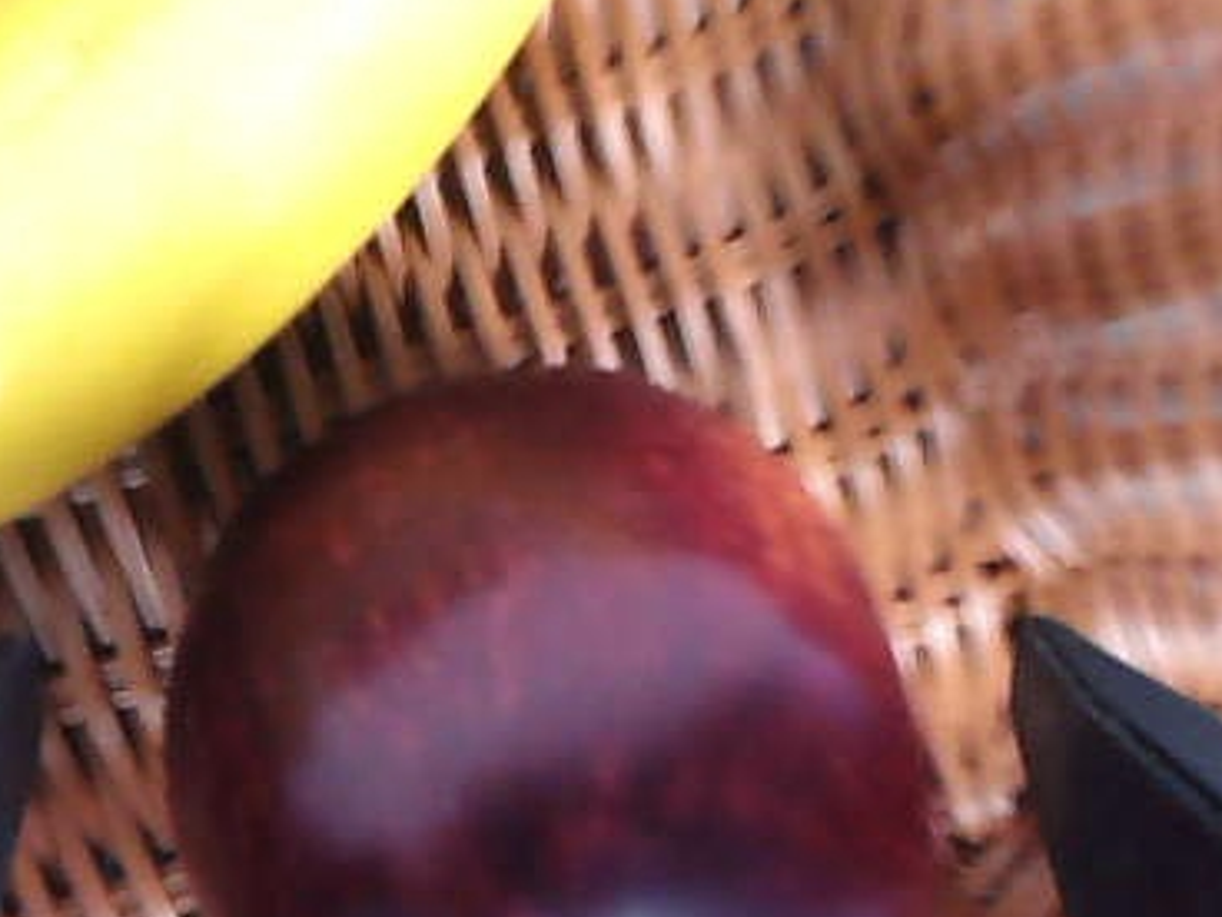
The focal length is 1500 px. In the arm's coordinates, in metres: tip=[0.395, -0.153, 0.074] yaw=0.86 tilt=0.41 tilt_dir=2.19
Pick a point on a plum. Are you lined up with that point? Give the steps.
Plum: at (559, 739)
Spot straight below the gripper: (545, 670)
Gap right in the picture ≈ 0.000 m
Gap up in the picture ≈ -0.001 m
Picture right, in the arm's axes = (cos(yaw), sin(yaw)) = (cos(0.86), sin(0.86)) = (0.652, 0.758)
Picture up, in the arm's axes = (-sin(yaw), cos(yaw)) = (-0.758, 0.652)
Move = gap right × picture right + gap up × picture up = 0.000 × (0.652, 0.758) + (-0.001) × (-0.758, 0.652) = (0.001, -0.001) m
New position = tip + move = (0.395, -0.153) + (0.001, -0.001) = (0.396, -0.154) m
Length of the move = √(0.001² + (-0.001)²) = 0.001 m
Lined up (within 0.02 m)? 0.001 < 0.02, so yes
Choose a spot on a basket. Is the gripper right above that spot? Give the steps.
Basket: at (1104, 177)
Spot straight below the gripper: (545, 670)
Gap right in the picture ≈ 0.053 m
Gap up in the picture ≈ 0.042 m
Picture right, in the arm's axes = (cos(yaw), sin(yaw)) = (cos(0.86), sin(0.86)) = (0.652, 0.758)
Picture up, in the arm's axes = (-sin(yaw), cos(yaw)) = (-0.758, 0.652)
Move = gap right × picture right + gap up × picture up = 0.053 × (0.652, 0.758) + 0.042 × (-0.758, 0.652) = (0.003, 0.068) m
New position = tip + move = (0.395, -0.153) + (0.003, 0.068) = (0.398, -0.085) m
Length of the move = √(0.003² + 0.068²) = 0.068 m
Lined up (within 0.02 m)? 0.068 ≥ 0.02, so no
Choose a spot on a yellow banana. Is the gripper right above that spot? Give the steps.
Yellow banana: at (81, 141)
Spot straight below the gripper: (545, 670)
Gap right in the picture ≈ -0.036 m
Gap up in the picture ≈ 0.042 m
Picture right, in the arm's axes = (cos(yaw), sin(yaw)) = (cos(0.86), sin(0.86)) = (0.652, 0.758)
Picture up, in the arm's axes = (-sin(yaw), cos(yaw)) = (-0.758, 0.652)
Move = gap right × picture right + gap up × picture up = -0.036 × (0.652, 0.758) + 0.042 × (-0.758, 0.652) = (-0.055, 0.000) m
New position = tip + move = (0.395, -0.153) + (-0.055, 0.000) = (0.340, -0.153) m
Length of the move = √((-0.055)² + 0.000²) = 0.055 m
Lined up (within 0.02 m)? 0.055 ≥ 0.02, so no
